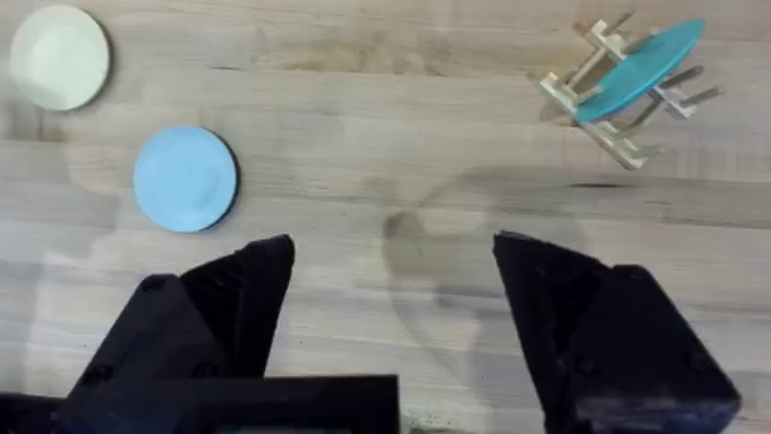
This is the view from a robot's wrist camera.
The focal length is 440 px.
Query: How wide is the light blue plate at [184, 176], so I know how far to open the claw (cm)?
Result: Best guess: 12.0 centimetres.
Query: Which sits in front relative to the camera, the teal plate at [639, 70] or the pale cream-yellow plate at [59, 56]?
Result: The teal plate is nearer the lens.
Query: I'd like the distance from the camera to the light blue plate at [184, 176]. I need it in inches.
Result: Around 18.7 inches.
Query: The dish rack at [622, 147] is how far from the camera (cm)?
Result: 42.9 centimetres, roughly.
